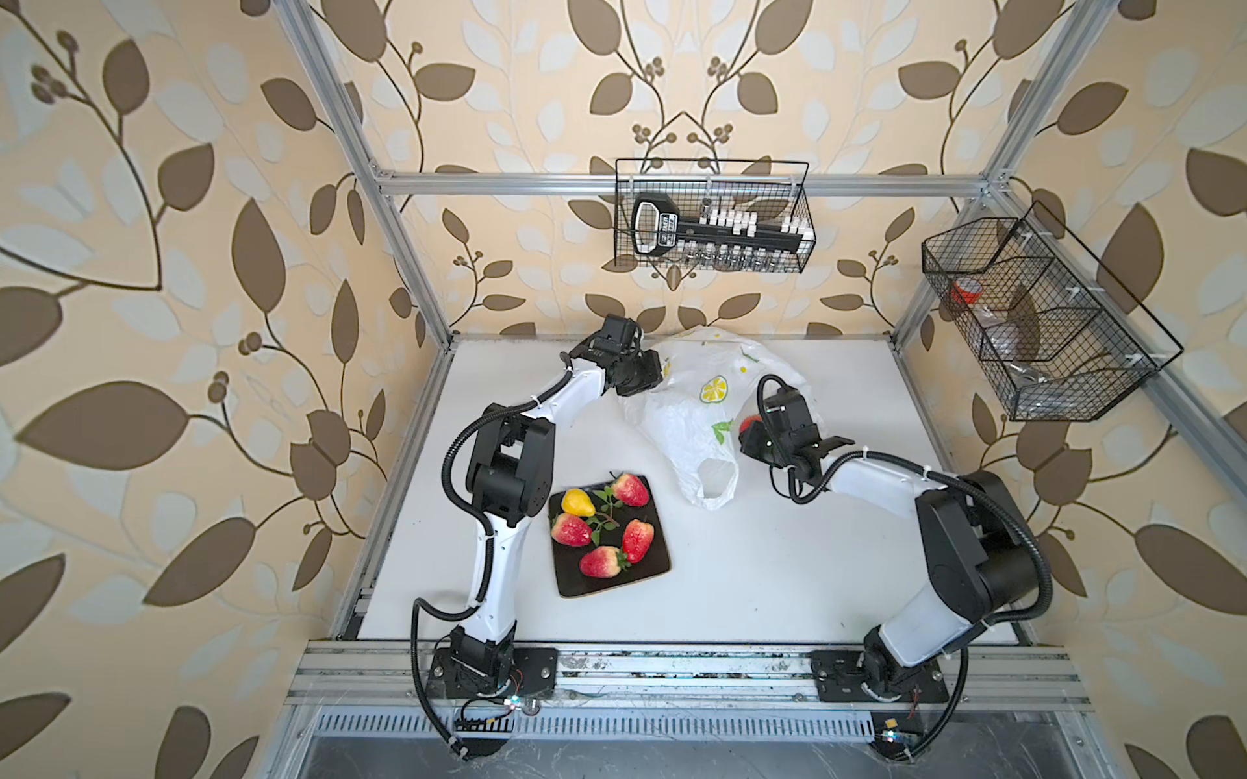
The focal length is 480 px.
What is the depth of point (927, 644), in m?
0.577
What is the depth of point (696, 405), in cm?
90.2
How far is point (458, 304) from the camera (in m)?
1.202
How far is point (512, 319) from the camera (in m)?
1.232
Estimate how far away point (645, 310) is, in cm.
120.5
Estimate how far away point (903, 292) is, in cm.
115.9
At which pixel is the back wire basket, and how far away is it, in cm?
(676, 224), 85.2 cm
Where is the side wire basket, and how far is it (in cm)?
(1058, 339), 73.9 cm
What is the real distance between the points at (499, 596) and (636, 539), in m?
0.283
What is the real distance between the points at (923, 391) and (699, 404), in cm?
65.3
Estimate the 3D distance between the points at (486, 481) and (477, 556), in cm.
11.2
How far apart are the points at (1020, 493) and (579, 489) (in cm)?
82.1
